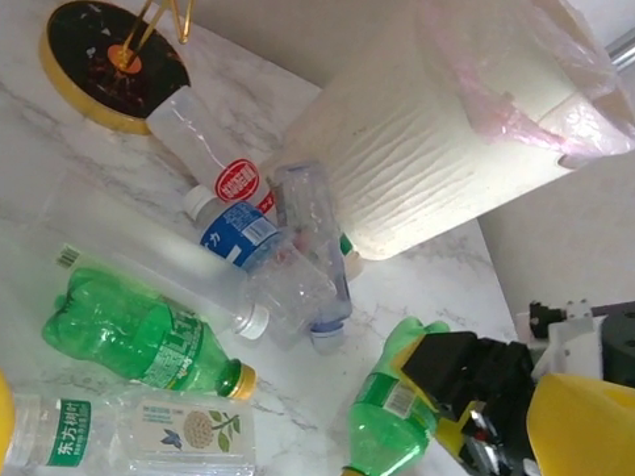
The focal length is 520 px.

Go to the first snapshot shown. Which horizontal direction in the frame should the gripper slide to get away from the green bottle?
Right.
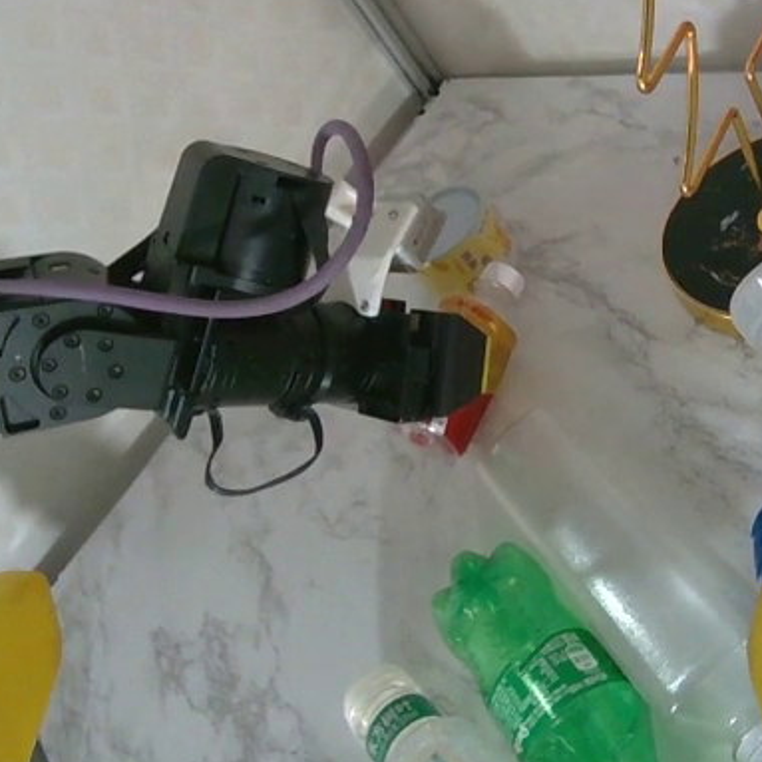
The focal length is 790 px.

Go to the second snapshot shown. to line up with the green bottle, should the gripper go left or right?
Right.
